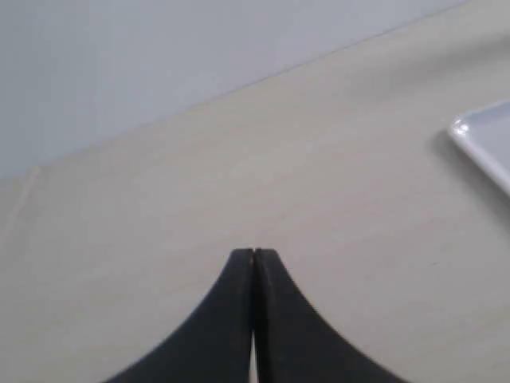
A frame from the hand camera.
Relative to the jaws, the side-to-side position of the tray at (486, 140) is 208 mm right.
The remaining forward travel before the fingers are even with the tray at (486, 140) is 244 mm.
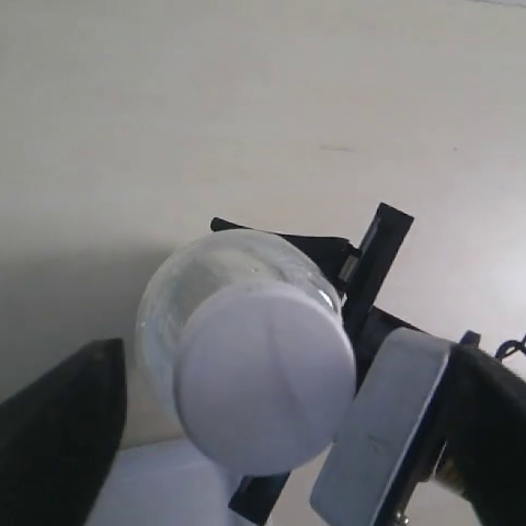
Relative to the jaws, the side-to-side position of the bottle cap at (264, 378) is 6 mm left.
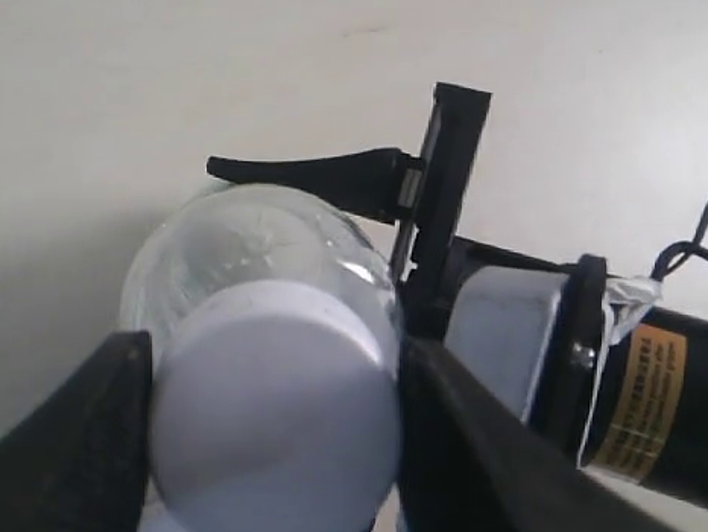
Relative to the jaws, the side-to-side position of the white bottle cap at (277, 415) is 1 mm left.
